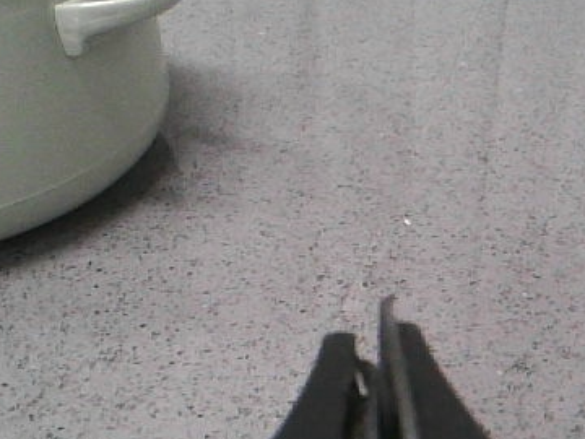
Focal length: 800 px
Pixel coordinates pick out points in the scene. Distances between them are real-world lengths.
Euclidean distance point 80,392 to point 218,412:
2.3 in
depth separation point 80,392 to point 192,15:
12.2 in
3D distance between point 255,93 and point 192,15:
5.7 in
depth difference (point 255,93 farther than point 420,231):
5.0 in
